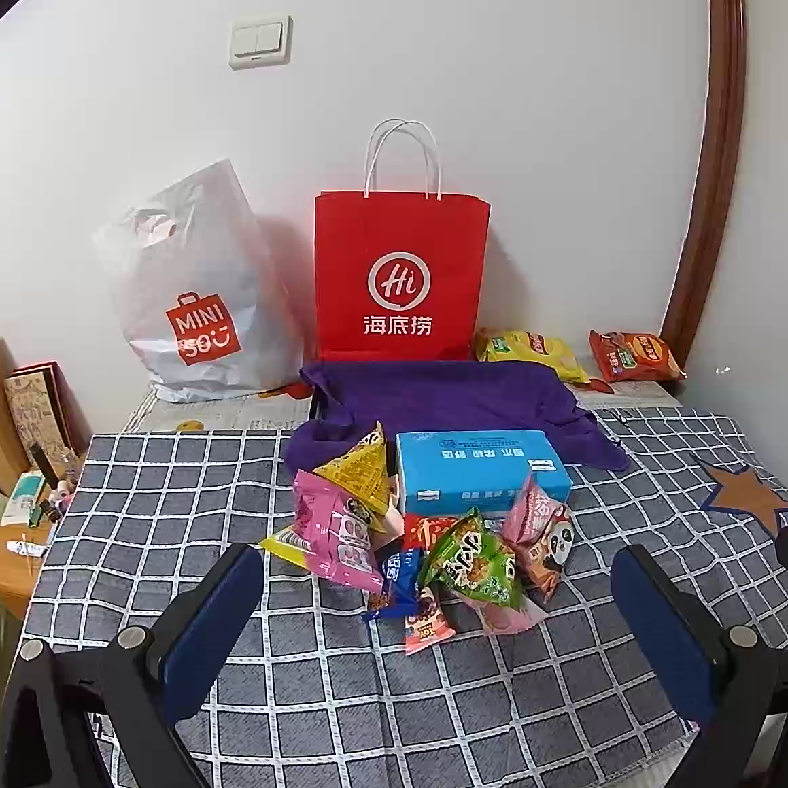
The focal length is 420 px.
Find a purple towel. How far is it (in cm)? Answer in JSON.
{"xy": [413, 396], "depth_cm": 58.0}
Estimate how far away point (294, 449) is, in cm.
42.2
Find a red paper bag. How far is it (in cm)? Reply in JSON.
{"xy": [398, 261], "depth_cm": 52.4}
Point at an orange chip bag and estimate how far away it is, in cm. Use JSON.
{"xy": [624, 356], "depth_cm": 71.0}
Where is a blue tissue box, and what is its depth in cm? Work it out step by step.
Position in the image: (451, 472)
Endpoints: (399, 475), (565, 470)
Size in the image = √((565 − 399)² + (475 − 470)²) = 166 px
True size ≈ 15.6 cm
Distance from the camera = focal length × true size ÷ size in the image = 420 × 15.6 ÷ 166 = 39.5 cm
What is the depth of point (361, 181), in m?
0.53
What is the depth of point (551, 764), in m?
0.20
